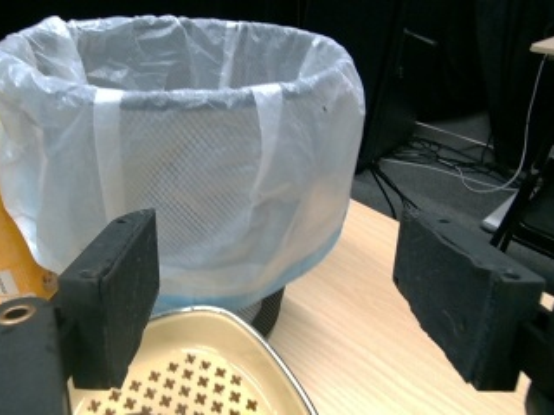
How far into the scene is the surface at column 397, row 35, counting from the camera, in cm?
around 158.8 centimeters

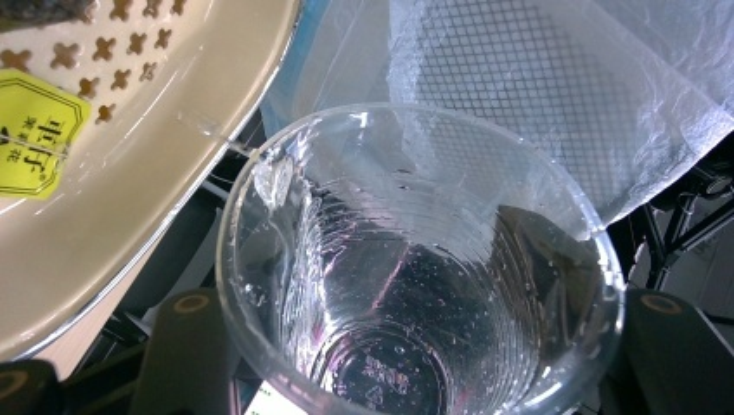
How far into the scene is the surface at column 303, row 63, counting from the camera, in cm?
around 14.3 centimeters

